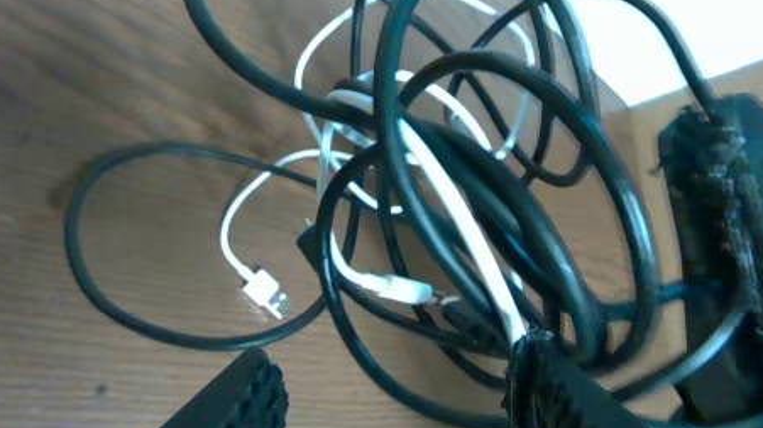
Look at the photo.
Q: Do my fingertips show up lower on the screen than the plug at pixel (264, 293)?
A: yes
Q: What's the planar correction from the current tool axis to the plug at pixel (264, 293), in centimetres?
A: 7.5 cm left and 11.4 cm down
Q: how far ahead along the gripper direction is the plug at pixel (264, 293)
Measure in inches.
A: 6.8 in
